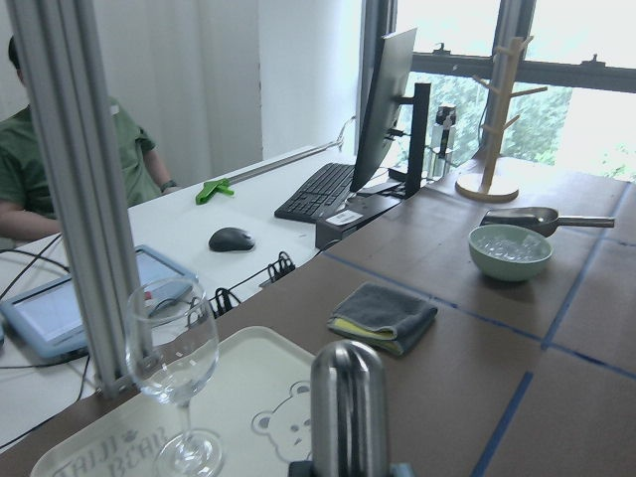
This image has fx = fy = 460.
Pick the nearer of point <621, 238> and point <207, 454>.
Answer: Point <207, 454>
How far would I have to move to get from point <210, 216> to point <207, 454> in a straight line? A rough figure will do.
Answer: 31 inches
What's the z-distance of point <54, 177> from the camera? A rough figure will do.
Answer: 17 inches
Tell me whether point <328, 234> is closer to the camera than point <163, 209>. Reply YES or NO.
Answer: YES
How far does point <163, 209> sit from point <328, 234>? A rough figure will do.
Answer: 19 inches
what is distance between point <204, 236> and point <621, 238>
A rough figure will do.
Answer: 34 inches
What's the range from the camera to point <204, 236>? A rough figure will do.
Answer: 43 inches
